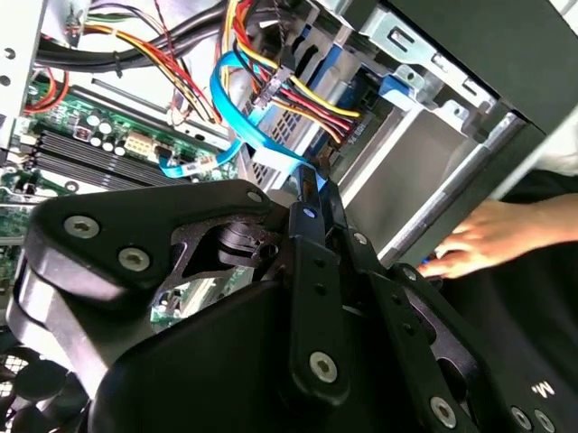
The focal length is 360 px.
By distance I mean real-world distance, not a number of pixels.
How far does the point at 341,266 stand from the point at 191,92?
0.514 ft

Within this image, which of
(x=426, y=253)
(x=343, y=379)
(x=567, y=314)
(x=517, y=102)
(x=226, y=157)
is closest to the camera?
(x=343, y=379)

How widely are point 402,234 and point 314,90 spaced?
0.098 meters

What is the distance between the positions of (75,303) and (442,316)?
9.6 cm

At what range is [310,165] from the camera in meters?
0.157

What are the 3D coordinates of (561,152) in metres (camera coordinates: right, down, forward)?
(0.566, -0.128, 0.731)

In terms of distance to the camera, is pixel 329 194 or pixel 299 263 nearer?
pixel 299 263

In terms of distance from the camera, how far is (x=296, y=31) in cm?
24.2

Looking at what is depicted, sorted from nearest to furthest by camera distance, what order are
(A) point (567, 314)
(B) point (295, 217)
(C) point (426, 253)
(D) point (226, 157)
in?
(B) point (295, 217) < (C) point (426, 253) < (D) point (226, 157) < (A) point (567, 314)

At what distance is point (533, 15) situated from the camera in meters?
0.143

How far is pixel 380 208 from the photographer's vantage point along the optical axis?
0.264 metres

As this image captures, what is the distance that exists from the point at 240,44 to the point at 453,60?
0.090 m

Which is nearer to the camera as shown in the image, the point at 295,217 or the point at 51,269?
the point at 51,269

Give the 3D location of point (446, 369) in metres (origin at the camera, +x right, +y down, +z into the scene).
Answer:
(0.045, 0.044, 0.100)

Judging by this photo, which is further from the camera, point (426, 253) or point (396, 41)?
point (426, 253)

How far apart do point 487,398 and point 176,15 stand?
28.2cm

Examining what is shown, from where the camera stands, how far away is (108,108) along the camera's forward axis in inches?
10.85

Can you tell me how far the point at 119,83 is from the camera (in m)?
0.272

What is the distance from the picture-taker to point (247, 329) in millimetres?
74

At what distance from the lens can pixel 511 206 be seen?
0.473 m

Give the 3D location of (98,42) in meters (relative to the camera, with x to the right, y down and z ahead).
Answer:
(-0.128, -0.117, 0.239)

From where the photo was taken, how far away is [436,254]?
460 mm

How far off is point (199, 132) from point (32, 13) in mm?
197
